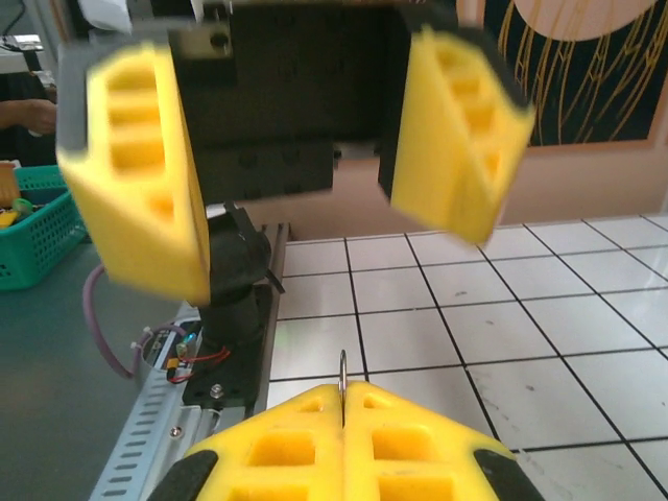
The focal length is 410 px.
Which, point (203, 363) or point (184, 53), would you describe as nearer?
point (184, 53)

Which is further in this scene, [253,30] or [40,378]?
[40,378]

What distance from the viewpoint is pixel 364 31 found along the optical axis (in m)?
0.133

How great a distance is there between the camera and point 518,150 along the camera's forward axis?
0.102 m

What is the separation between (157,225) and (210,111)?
0.236ft

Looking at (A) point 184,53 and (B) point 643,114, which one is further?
(B) point 643,114

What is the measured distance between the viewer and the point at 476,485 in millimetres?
55

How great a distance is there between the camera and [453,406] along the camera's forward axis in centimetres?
37.3

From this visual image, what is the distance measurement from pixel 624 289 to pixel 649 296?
0.085ft

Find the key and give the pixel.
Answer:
[342,368]

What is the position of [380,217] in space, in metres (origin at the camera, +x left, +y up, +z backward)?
(-0.082, 0.065, -0.724)

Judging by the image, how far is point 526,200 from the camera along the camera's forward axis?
0.748 m

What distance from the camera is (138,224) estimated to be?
79 mm

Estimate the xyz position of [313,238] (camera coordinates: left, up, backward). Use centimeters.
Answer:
(3.7, 3.0, -75.5)

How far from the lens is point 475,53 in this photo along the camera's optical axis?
119 mm

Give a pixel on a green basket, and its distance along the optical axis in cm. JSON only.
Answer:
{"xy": [31, 224], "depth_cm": 56.2}

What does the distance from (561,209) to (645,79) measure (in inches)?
9.27

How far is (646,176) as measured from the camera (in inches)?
28.91

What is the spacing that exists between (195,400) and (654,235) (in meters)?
0.689
